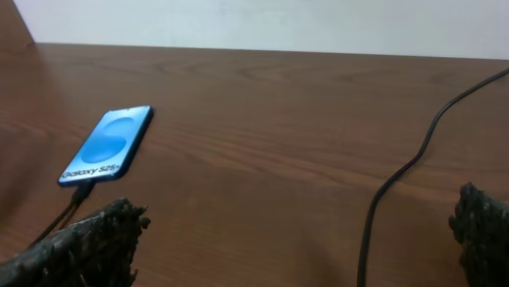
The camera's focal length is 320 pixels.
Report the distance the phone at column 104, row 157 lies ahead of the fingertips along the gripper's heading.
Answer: 25.8 centimeters
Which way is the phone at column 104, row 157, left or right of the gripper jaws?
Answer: left
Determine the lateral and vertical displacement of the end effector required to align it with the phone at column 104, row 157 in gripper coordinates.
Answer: left: 22.8 centimeters, down: 14.7 centimeters
